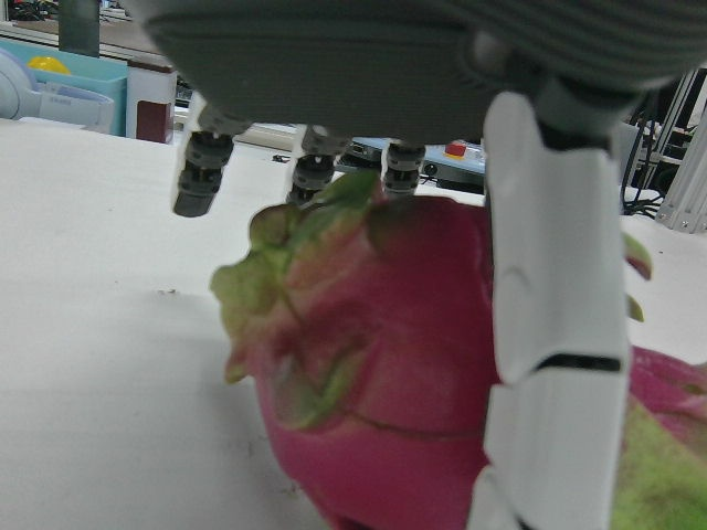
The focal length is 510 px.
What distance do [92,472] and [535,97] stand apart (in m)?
0.171

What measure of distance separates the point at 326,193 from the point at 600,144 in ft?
0.259

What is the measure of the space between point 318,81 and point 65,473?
15.1 cm

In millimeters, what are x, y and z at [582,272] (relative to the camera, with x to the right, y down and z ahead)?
(30, 1, 67)

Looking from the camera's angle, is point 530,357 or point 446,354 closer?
point 530,357

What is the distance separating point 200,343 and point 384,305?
6.18 inches

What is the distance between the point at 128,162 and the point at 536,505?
46.8 cm

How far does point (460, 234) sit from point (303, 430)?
53mm

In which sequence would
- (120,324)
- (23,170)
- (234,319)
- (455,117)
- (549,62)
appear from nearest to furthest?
(549,62)
(455,117)
(234,319)
(120,324)
(23,170)

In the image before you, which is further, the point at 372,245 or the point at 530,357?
the point at 372,245

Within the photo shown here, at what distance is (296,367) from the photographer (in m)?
0.113

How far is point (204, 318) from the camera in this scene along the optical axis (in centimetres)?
25.9

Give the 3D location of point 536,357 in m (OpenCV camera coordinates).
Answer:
(0.024, 0.013, 0.068)

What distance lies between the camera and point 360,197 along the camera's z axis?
0.419 ft

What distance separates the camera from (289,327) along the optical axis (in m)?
0.118

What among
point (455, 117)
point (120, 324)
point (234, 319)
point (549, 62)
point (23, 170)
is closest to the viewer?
point (549, 62)

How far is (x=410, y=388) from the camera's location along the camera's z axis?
0.330 ft

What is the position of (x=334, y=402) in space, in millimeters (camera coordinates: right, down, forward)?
(-4, 29, 105)

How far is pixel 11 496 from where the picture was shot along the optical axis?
15.2 centimetres

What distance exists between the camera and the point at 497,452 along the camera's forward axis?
7.5 centimetres

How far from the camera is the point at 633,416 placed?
0.313 ft

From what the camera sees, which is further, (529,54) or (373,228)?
(373,228)

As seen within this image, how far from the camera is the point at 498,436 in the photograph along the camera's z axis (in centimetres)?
7.5
